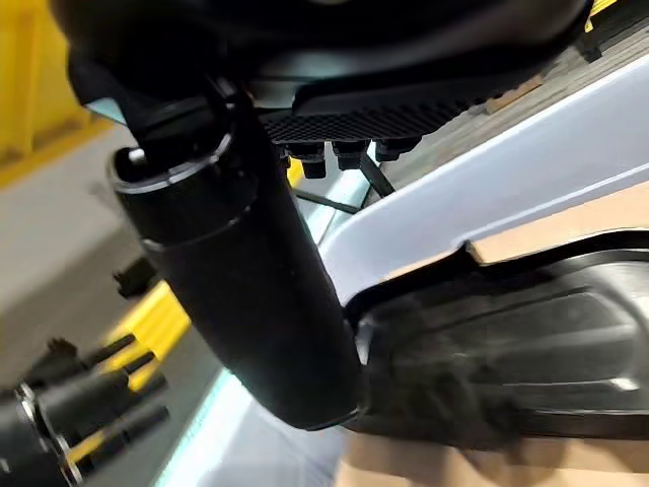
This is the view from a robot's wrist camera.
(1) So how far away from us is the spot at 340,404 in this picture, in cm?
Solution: It's 9.8cm away.
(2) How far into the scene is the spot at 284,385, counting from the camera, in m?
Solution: Close to 0.087m.
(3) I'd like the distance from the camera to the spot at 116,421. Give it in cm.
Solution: 26.8cm or so.
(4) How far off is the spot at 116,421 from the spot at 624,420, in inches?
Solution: I get 14.2in.
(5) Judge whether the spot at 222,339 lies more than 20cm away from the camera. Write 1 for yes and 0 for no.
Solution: 0
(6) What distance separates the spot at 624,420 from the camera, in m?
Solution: Somewhere near 0.156m.
